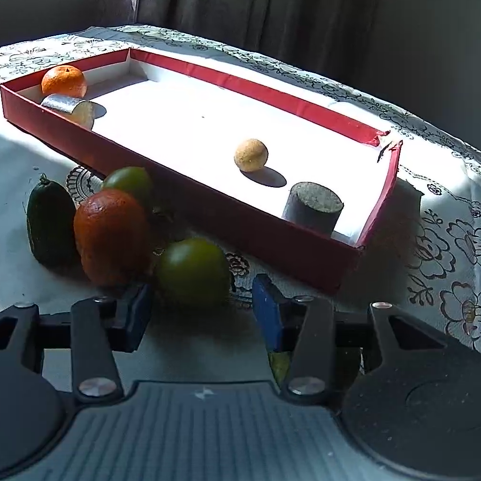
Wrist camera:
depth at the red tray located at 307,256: 18.0 cm
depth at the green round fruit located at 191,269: 14.8 cm
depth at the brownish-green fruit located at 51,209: 16.6 cm
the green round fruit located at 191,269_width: 3.2 cm
